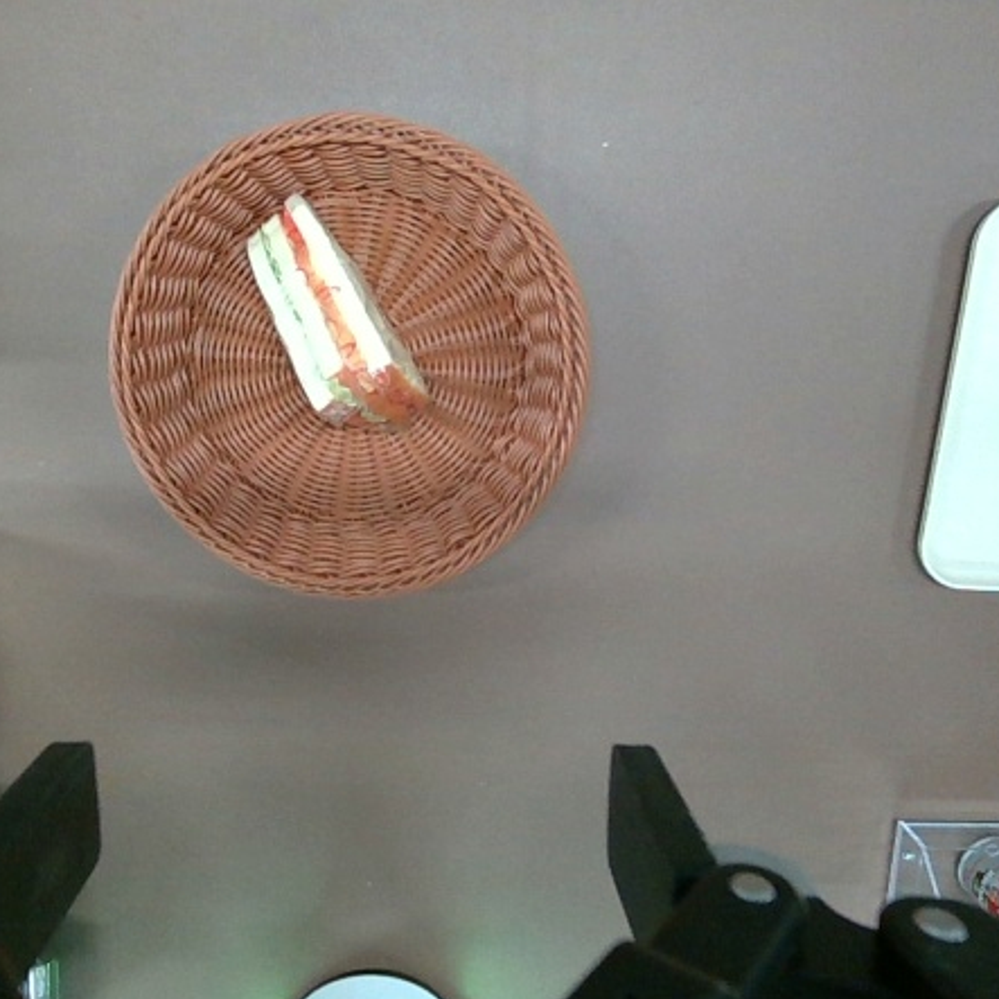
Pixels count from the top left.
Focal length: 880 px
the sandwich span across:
5.5 cm
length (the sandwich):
14.7 cm
